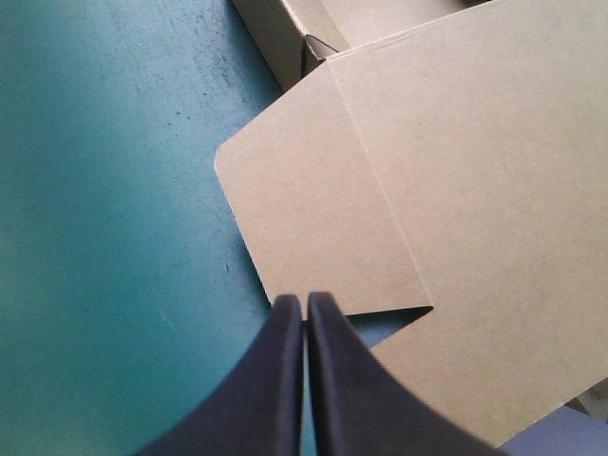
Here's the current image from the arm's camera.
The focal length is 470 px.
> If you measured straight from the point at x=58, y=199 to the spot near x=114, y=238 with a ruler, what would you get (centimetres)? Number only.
6
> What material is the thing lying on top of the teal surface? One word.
Cardboard
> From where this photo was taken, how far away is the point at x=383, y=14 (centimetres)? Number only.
47
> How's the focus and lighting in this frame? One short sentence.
The cardboard is evenly lit and mostly sharp, while the dark gripper tips are blurry.
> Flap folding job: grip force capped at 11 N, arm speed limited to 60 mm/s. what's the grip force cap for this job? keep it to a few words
11 N
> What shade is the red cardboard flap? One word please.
Brown
